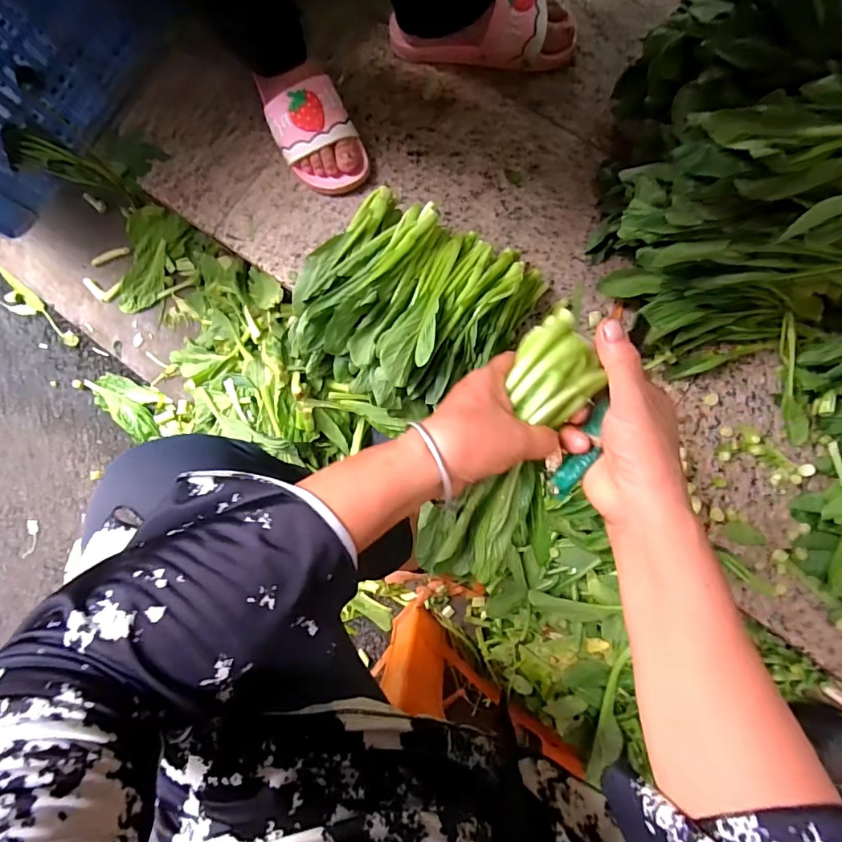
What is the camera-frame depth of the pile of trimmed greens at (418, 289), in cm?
53.4
